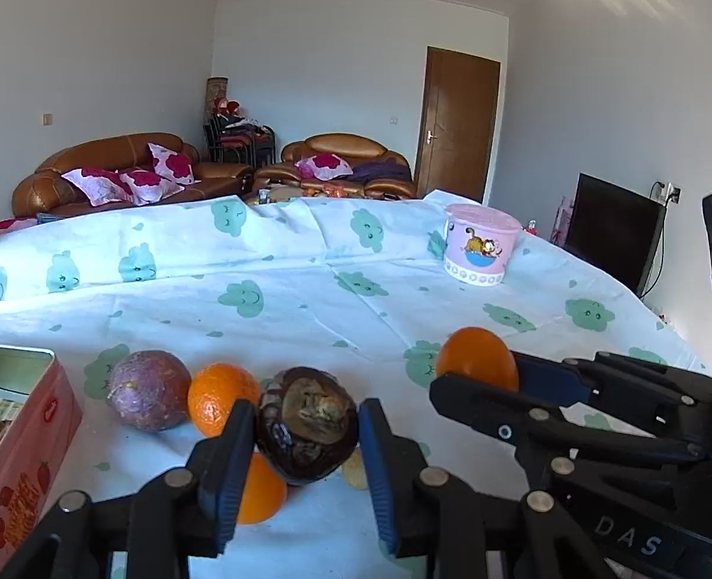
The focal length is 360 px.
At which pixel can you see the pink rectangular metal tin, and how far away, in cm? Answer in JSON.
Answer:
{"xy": [22, 445], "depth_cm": 10.4}

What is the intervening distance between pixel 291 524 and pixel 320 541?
0.055 feet

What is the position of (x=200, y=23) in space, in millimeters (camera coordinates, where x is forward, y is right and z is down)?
(3203, -1709, -3294)

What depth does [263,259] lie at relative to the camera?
1.326ft

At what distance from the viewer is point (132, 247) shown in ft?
1.131

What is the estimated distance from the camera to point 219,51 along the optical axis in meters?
3.644

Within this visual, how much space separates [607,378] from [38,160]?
294.3cm

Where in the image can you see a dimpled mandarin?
(223, 398)

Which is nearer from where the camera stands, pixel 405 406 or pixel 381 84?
pixel 405 406

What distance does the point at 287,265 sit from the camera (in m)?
0.416

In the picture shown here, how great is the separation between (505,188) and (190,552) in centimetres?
420.5

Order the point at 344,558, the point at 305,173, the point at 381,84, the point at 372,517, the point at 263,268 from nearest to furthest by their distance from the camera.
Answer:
the point at 344,558, the point at 372,517, the point at 263,268, the point at 305,173, the point at 381,84

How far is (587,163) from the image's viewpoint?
212.4cm

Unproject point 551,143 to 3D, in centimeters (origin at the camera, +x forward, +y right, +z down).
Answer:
(268.2, 176.2, -130.1)

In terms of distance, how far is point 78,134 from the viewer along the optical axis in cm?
201.6

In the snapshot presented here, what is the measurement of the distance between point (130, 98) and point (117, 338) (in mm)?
3422

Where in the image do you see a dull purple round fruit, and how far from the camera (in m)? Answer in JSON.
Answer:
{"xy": [149, 389], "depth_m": 0.160}

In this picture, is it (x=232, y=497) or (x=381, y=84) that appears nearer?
(x=232, y=497)

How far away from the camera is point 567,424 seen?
0.309 feet

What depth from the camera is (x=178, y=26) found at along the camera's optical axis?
2832mm
